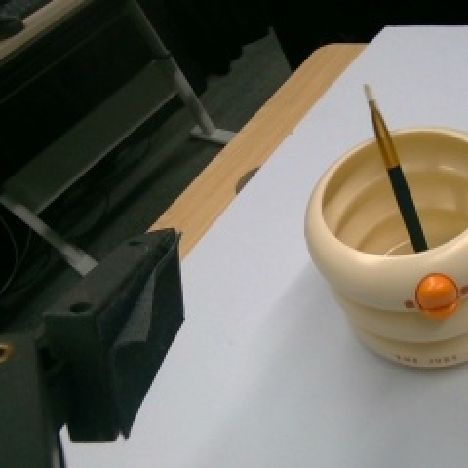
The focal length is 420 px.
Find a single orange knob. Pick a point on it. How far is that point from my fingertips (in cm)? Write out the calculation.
Where the fingertips would meet: at (332, 262), depth ≈ 11.4 cm
Single orange knob: at (437, 291), depth ≈ 16.7 cm
Ahead = object depth - fingertip depth = 16.7 - 11.4 = 5.3 cm
Right of the fingertips ≈ 4.6 cm
Down from the fingertips ≈ 1.5 cm
Total distance = sqrt(ahead^2 + right^2 + down^2) = sqrt(5.3^2 + 4.6^2 + 1.5^2) = 7.2 cm
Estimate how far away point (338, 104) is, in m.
0.432
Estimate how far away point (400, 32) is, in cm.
48.1
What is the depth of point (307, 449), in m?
0.235
